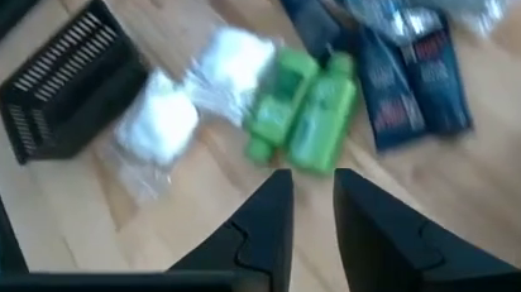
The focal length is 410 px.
How much length does the black basket at (x=70, y=81) have, in cm?
Answer: 16.2
For my lab report, what is the width of the green bottle at (x=306, y=115), in cm?
Answer: 4.0
length the green bottle at (x=306, y=115) please
(Unit: cm)
Answer: 10.1
Compare the depth of the black basket at (x=70, y=81) and the dark blue tubes at (x=415, y=80); which is closer to the camera?
Answer: dark blue tubes
Tell me which of the white packets at (x=189, y=101) and the green bottle at (x=306, y=115) is more distant from the lens.
Answer: white packets
